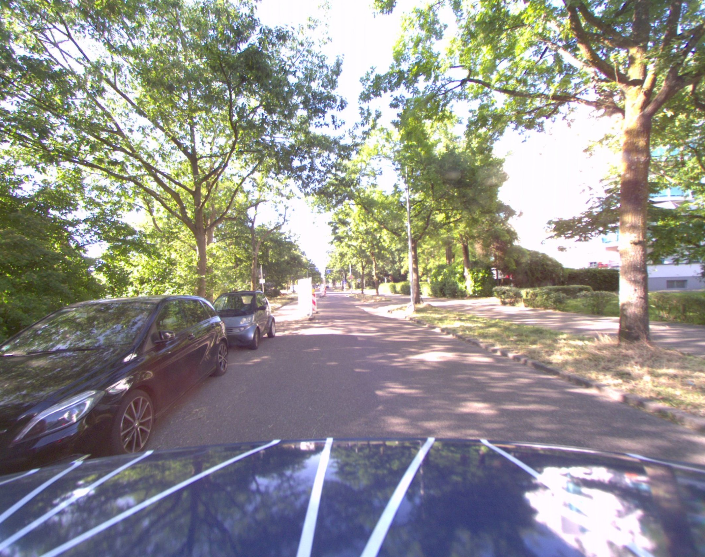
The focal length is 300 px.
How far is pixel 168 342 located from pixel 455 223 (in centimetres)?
1749

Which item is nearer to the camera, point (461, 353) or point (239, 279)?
point (461, 353)

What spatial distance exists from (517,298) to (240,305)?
15.8 meters

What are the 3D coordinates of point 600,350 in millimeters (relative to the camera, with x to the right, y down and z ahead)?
(4500, 1319, 5789)

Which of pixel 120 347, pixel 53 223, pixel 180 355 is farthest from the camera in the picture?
pixel 53 223

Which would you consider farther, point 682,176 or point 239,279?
point 239,279

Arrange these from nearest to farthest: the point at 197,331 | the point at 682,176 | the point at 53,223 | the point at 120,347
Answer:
the point at 120,347 < the point at 197,331 < the point at 53,223 < the point at 682,176

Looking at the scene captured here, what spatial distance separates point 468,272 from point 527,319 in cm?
1139

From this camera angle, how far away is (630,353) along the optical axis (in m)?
5.50

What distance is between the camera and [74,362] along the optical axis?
2.78 meters

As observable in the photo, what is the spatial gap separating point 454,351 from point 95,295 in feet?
34.1

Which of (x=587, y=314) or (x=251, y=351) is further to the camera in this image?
(x=587, y=314)

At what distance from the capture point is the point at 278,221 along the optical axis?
24724mm

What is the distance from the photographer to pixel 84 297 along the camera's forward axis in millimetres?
7863

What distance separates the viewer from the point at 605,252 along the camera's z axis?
26.2 m

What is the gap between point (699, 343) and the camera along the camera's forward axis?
7.39 metres

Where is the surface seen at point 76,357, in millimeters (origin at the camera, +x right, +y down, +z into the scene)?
(-2848, 815, 2860)

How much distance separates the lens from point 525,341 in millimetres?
7974

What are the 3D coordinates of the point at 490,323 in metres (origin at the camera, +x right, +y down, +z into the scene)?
(5.10, 1.68, 11.53)

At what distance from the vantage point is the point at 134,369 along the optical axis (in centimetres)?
291

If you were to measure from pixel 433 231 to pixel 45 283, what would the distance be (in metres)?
17.2

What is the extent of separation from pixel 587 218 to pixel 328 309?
46.6 ft

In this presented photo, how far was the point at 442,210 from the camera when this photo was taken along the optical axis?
1729 centimetres
